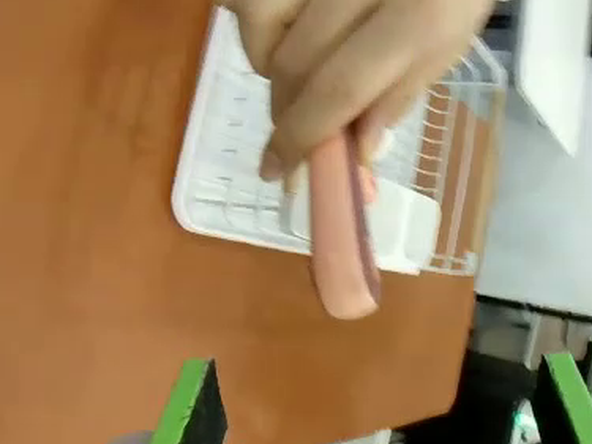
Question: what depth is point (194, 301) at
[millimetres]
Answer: 561 mm

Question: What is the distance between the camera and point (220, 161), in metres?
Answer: 0.564 m

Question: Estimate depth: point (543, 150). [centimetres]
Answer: 163.2 cm

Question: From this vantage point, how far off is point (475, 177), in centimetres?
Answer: 106.2 cm

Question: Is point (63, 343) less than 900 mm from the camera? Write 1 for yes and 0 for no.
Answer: 1

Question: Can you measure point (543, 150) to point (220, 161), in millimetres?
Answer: 1362 mm

